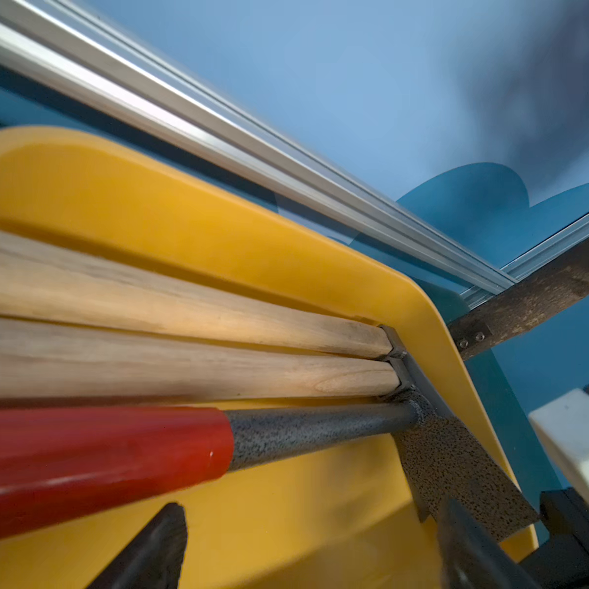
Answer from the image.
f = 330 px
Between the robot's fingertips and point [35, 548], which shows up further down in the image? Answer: point [35, 548]
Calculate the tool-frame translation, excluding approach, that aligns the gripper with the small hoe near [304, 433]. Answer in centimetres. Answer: 0.2 centimetres to the left, 2.8 centimetres down
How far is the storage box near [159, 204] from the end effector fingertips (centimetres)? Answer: around 14.5 centimetres
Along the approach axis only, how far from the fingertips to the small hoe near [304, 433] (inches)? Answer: around 2.2 inches
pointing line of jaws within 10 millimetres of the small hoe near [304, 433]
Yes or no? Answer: no
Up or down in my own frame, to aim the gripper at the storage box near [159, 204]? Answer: up
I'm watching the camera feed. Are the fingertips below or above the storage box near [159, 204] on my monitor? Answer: below
